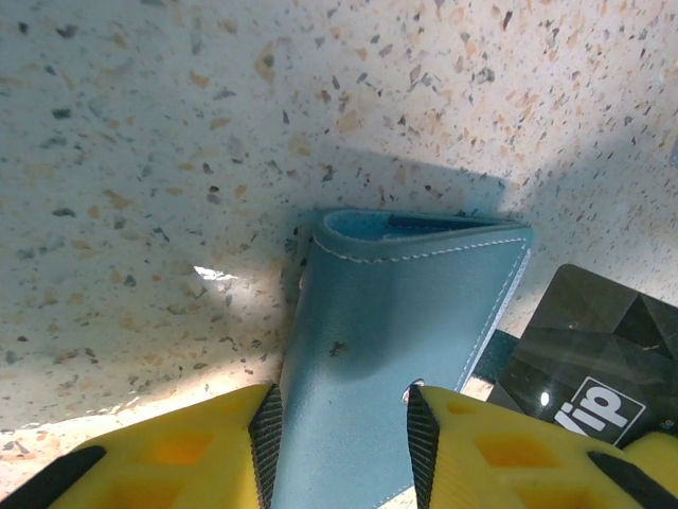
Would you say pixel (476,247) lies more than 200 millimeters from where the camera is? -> No.
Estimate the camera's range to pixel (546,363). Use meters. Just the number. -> 0.120
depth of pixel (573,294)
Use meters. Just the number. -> 0.112
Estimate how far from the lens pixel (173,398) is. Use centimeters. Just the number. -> 9.7
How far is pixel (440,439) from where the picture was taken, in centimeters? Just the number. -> 6.6
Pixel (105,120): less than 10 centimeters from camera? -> Yes.
